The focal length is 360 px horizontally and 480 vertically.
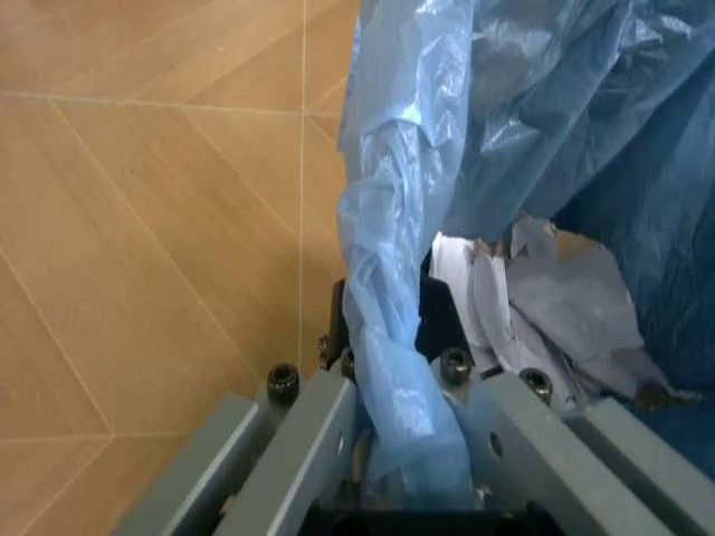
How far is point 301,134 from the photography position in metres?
0.607

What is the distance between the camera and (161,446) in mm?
402

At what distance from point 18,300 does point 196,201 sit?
225 mm

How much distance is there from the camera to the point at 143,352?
17.25 inches

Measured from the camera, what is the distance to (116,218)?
1.654 feet

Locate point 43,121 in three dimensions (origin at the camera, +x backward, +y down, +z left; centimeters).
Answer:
(-55.3, -17.2, 47.2)

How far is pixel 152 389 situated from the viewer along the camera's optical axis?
0.423 m

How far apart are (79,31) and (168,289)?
443 mm

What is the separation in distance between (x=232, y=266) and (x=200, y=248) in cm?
5.0

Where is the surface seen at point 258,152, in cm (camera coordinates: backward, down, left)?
(-58.1, -14.2, 15.0)

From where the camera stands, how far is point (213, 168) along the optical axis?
55.8 cm

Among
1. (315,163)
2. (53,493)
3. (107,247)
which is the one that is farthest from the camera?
(315,163)

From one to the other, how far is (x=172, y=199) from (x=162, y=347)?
0.569 ft

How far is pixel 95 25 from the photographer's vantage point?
649 millimetres

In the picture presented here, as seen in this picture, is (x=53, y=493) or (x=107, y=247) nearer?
(x=53, y=493)

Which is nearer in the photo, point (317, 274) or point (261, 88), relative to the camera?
point (317, 274)

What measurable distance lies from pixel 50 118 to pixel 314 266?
447 mm

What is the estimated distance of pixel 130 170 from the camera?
0.538 metres

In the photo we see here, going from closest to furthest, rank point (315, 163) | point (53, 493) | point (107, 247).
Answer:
point (53, 493), point (107, 247), point (315, 163)

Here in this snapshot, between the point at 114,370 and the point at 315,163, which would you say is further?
the point at 315,163

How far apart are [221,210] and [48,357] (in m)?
0.242

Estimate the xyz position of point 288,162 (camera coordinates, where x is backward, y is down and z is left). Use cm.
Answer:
(-58.1, -13.0, 10.1)

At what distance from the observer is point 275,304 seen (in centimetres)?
48.4
